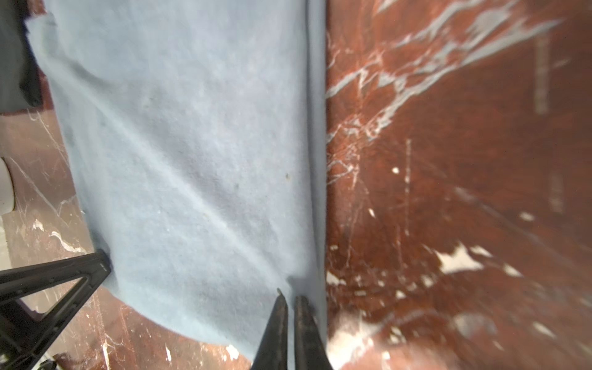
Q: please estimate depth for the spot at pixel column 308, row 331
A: approximately 71 mm
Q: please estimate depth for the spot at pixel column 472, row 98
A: approximately 69 mm
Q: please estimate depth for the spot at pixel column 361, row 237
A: approximately 91 mm
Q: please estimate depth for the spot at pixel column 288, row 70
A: approximately 88 mm
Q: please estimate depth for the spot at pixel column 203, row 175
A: approximately 105 mm
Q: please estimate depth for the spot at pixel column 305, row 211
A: approximately 96 mm
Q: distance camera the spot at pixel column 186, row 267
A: approximately 128 mm
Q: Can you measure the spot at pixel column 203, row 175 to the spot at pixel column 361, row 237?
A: approximately 80 mm
